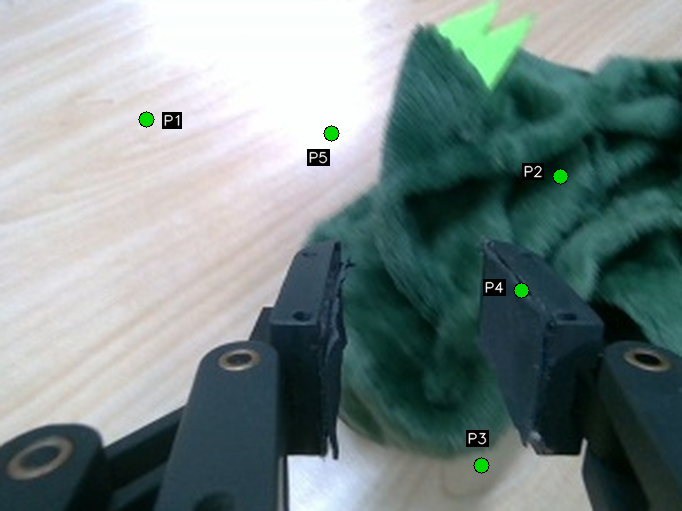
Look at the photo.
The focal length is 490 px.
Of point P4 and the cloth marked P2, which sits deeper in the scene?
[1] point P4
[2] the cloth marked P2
2
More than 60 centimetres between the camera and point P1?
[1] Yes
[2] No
2
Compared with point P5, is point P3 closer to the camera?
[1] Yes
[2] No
1
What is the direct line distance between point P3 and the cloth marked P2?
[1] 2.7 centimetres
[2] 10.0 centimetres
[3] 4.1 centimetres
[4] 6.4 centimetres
2
